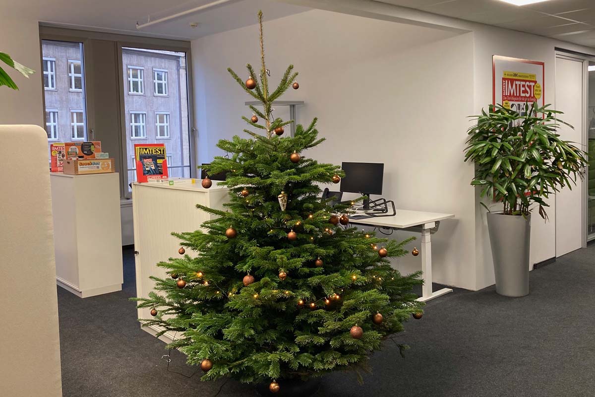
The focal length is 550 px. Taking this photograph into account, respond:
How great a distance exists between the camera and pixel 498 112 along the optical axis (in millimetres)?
4812

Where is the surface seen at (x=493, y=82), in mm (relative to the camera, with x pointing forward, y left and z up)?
(5109, -1823, 1084)

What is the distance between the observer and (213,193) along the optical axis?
130 inches

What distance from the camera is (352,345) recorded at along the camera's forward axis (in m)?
2.43

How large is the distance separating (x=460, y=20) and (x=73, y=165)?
146 inches

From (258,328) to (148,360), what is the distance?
1.47m

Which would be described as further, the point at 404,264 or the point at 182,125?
the point at 182,125

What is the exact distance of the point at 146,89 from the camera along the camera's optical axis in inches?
295

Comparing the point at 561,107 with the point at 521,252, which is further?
the point at 561,107

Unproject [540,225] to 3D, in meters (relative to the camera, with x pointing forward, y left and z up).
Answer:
(5.86, -2.59, -0.28)

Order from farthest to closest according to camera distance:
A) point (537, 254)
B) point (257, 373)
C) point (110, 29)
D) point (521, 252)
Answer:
point (110, 29) → point (537, 254) → point (521, 252) → point (257, 373)

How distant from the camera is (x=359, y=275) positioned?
254cm

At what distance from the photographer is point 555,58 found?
19.8 feet

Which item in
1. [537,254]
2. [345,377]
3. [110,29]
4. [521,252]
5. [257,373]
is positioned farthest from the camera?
[110,29]

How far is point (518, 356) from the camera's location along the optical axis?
353 centimetres

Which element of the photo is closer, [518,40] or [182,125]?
[518,40]

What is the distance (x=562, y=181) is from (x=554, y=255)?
5.53 feet

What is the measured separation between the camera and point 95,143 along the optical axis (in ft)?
17.5

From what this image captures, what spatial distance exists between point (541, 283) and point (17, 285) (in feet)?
15.8

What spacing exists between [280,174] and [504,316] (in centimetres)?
271

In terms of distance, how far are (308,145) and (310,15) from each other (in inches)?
148

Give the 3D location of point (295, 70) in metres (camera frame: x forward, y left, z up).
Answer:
(6.34, 0.02, 1.48)

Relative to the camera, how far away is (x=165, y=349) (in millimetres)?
3766
